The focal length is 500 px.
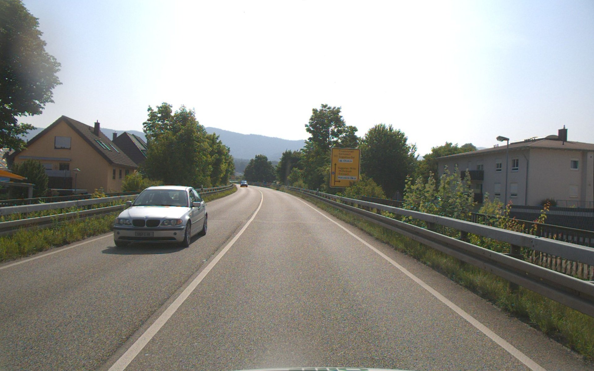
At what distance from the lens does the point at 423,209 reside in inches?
481

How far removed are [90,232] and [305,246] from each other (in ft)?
20.6

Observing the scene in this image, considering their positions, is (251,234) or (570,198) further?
(570,198)

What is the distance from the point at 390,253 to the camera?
37.1ft

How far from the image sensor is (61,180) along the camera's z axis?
49.2 metres

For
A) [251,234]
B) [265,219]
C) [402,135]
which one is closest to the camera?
[251,234]

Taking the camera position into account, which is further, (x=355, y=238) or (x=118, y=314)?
(x=355, y=238)

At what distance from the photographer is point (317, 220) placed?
21480 mm

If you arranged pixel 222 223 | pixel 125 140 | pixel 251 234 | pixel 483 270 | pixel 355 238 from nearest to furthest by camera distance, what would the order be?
1. pixel 483 270
2. pixel 355 238
3. pixel 251 234
4. pixel 222 223
5. pixel 125 140

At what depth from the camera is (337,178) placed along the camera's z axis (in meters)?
39.7

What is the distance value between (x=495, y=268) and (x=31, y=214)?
10448 mm

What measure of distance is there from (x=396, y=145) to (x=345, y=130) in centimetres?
1217

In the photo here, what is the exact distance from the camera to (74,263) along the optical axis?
955 cm

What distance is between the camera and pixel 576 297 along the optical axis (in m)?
4.91

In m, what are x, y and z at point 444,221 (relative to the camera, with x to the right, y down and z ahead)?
(2.84, 0.75, 9.96)

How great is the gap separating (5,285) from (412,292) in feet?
19.8

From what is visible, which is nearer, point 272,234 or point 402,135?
point 272,234

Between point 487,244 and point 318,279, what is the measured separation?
2.98 meters

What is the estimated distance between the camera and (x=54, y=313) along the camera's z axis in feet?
19.2

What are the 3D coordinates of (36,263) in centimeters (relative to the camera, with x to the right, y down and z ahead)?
(-508, 147, 955)

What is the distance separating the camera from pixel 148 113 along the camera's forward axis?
134 ft

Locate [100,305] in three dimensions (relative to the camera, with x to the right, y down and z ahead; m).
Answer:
(-2.51, 1.46, 6.21)

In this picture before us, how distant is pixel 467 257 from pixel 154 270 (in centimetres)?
529
